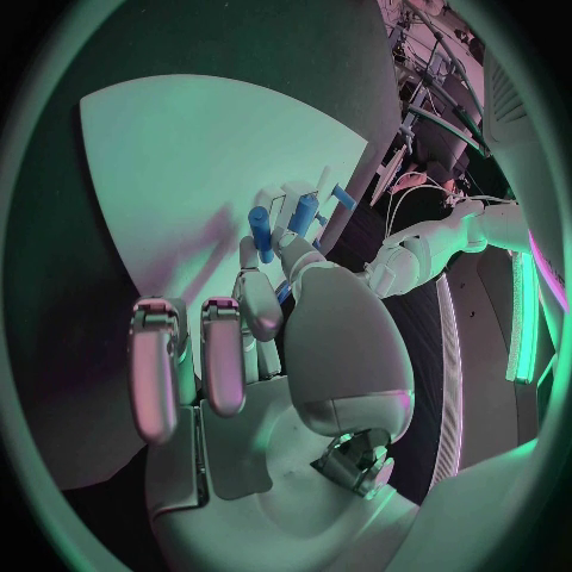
What distance is the spot at pixel (410,329) from the camera at?
The depth is 133.0 cm.

What distance is the spot at pixel (415,298) from the camera at?
The depth is 161.4 cm.

What distance is the spot at pixel (204,141) from the camera at?
The depth is 6.6 cm.

